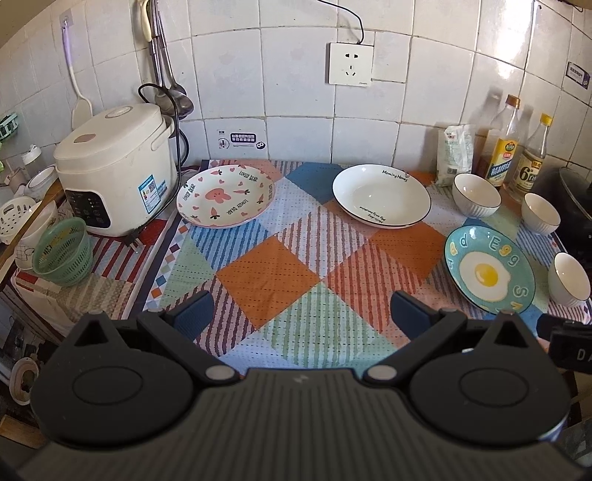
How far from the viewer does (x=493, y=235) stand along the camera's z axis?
17.40 inches

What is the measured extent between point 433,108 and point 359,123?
6.96 inches

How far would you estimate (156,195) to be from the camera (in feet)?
1.630

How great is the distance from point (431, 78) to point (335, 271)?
44.9 centimetres

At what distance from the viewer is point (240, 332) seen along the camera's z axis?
0.356m

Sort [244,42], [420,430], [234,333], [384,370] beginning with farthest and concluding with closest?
1. [244,42]
2. [234,333]
3. [384,370]
4. [420,430]

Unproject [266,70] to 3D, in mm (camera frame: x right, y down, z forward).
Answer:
(-68, -328, 502)

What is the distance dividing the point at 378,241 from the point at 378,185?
6.28 inches

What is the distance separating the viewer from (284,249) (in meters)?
0.463

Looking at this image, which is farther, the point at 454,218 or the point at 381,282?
the point at 454,218

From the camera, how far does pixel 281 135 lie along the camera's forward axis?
0.610m

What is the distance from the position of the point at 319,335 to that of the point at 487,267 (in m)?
0.328

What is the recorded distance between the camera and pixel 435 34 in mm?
403

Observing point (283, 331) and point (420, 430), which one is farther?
point (283, 331)

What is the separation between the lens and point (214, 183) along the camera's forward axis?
582 millimetres

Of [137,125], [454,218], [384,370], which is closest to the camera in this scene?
[384,370]

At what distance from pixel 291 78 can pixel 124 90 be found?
1.368ft

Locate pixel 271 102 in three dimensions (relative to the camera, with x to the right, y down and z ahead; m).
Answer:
(-0.060, -0.274, 0.554)

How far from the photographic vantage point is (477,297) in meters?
0.370

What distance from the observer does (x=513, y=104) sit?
424 millimetres

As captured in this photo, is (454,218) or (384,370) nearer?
(384,370)

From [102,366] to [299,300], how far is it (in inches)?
13.89

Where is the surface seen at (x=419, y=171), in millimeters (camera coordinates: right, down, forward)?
(303, -143, 638)
